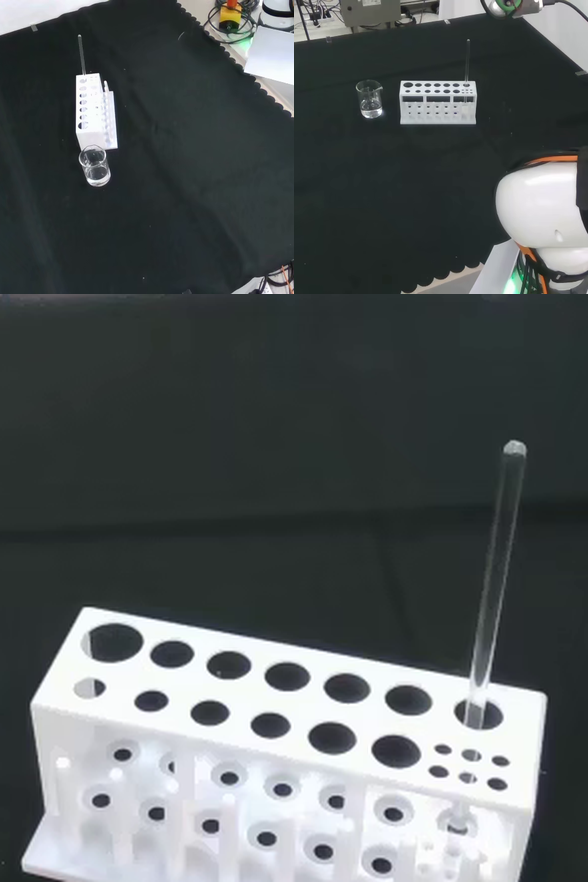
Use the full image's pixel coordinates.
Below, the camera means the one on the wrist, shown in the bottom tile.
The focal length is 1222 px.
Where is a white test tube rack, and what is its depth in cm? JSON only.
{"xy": [294, 776], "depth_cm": 54.5}
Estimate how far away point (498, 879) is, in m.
0.555
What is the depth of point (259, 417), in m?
0.904
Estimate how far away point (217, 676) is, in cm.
60.5
